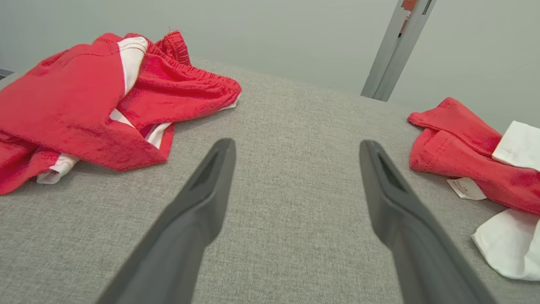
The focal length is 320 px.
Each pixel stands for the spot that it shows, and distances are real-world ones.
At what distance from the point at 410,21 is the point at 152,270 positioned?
74.4 cm

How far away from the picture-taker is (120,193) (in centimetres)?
22.8

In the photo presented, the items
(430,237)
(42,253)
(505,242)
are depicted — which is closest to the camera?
(430,237)

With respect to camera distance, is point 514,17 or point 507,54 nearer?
point 514,17

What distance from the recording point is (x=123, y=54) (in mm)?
271

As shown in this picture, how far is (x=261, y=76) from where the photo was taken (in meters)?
0.438

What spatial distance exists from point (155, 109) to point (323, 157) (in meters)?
0.158

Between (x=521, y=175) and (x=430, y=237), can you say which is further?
(x=521, y=175)

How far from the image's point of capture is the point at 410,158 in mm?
320

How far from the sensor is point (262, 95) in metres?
0.376

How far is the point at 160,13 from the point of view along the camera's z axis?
695mm

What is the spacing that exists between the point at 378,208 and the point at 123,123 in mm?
215

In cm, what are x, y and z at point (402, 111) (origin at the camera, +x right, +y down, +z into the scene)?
(19.2, -5.9, 43.7)

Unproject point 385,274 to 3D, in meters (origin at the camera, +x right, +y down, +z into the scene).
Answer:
(0.081, 0.085, 0.216)

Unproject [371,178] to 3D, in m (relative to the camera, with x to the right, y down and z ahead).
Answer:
(0.029, 0.008, 0.089)

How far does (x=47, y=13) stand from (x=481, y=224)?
0.928 m

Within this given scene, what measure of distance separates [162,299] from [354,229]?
198 millimetres

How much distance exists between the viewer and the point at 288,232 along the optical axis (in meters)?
0.227

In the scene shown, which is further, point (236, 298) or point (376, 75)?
point (376, 75)

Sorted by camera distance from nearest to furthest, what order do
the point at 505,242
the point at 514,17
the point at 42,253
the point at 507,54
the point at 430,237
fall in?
the point at 430,237
the point at 42,253
the point at 505,242
the point at 514,17
the point at 507,54

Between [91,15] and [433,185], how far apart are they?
31.09 inches

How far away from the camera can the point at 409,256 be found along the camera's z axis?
6.7 centimetres

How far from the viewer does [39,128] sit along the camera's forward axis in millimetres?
222
